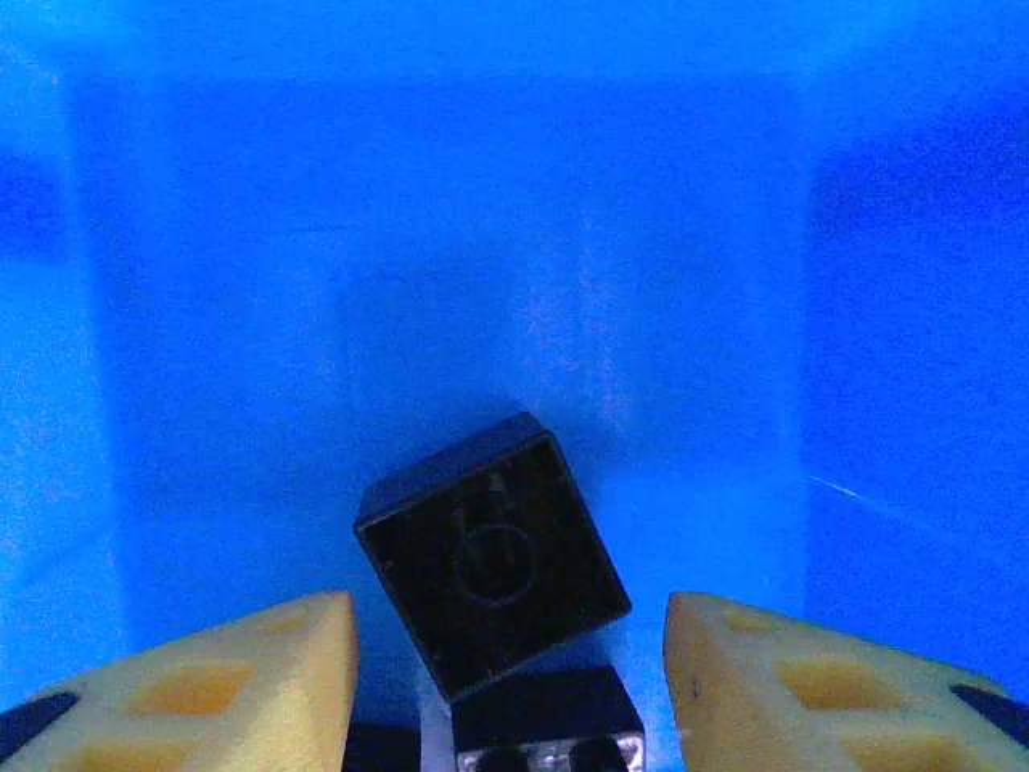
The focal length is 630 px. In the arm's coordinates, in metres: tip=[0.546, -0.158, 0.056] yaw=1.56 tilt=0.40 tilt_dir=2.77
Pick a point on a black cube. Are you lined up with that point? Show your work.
Black cube: at (491, 571)
Going straight down, the gripper lands at: (506, 615)
Gap right in the image: about -0.002 m
Gap up in the image: about 0.007 m
Image right, in the arm's axes = (cos(yaw), sin(yaw)) = (cos(1.56), sin(1.56)) = (0.011, 1.000)
Image up, in the arm's axes = (-sin(yaw), cos(yaw)) = (-1.000, 0.011)
Move = gap right * image right + gap up * image up = -0.002 * (0.011, 1.000) + 0.007 * (-1.000, 0.011) = (-0.007, -0.002) m
New position = tip + move = (0.546, -0.158) + (-0.007, -0.002) = (0.539, -0.160) m
Length of the move = sqrt((-0.007)^2 + (-0.002)^2) = 0.007 m
Lined up (within 0.02 m)? 0.007 < 0.02, so yes
